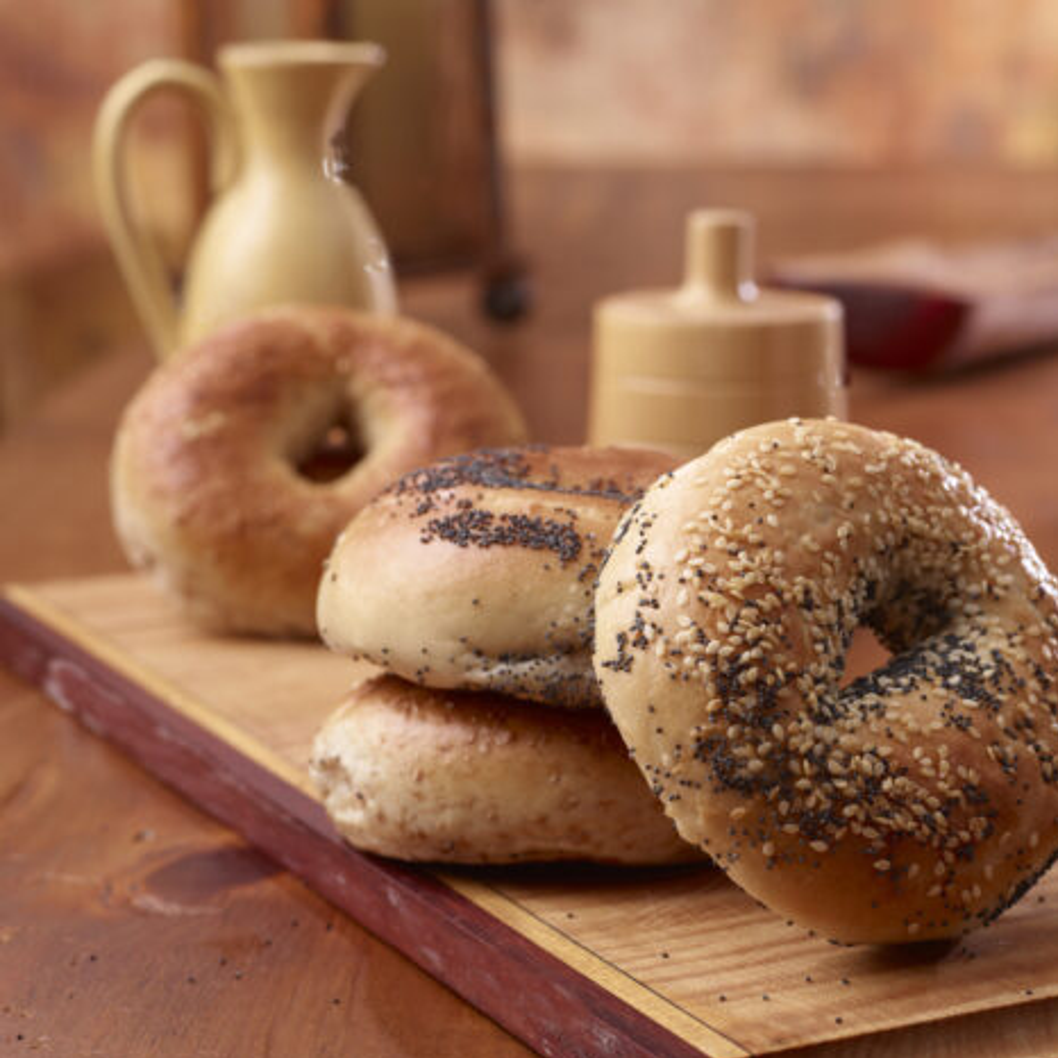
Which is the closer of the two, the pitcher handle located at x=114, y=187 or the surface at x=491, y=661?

Going with the surface at x=491, y=661.

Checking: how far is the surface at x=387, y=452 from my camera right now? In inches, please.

The camera is 31.8 inches from the surface at x=387, y=452.

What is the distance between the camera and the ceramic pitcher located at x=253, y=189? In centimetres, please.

The camera is 92.8 centimetres from the ceramic pitcher located at x=253, y=189.

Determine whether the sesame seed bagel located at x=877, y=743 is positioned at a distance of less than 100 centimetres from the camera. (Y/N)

Y

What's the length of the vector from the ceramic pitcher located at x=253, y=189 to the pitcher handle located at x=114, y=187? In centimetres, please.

That's roughly 5.7 centimetres.

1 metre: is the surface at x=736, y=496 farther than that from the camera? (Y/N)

N

